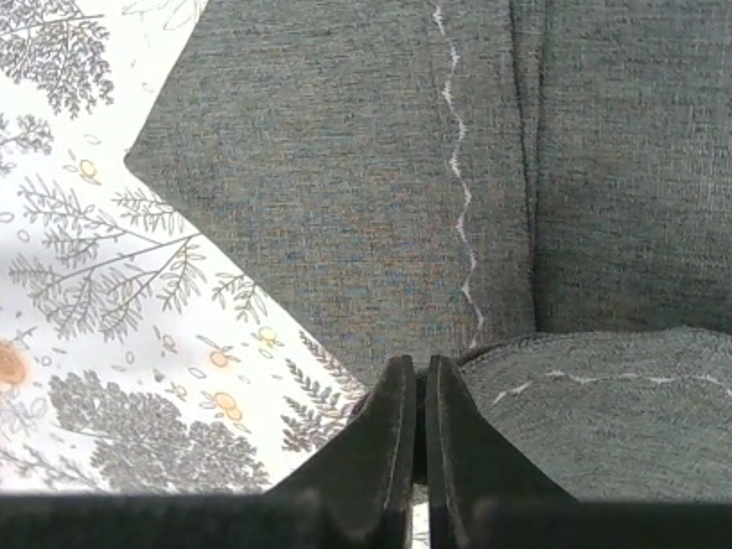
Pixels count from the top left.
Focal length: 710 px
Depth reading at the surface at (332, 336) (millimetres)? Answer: 285
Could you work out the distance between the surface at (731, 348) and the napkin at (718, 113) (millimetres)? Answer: 75
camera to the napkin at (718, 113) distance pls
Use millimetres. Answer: 186
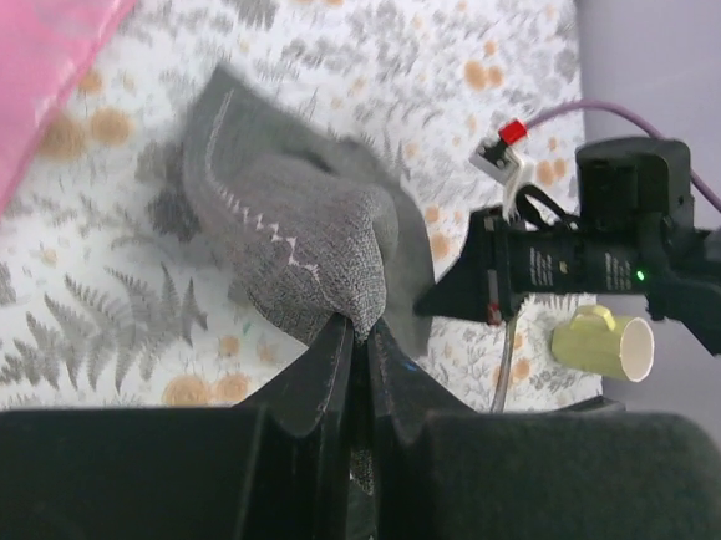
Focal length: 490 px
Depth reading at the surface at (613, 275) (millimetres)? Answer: 354
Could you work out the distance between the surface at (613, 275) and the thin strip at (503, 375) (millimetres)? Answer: 323
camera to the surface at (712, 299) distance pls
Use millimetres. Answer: 303
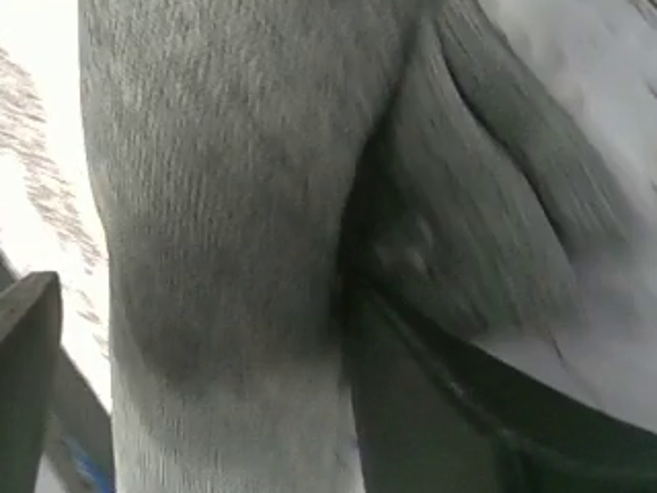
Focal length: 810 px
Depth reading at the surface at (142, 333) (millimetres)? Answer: 139
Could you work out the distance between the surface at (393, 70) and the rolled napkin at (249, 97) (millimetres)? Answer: 23
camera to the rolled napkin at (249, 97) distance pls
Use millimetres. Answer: 107
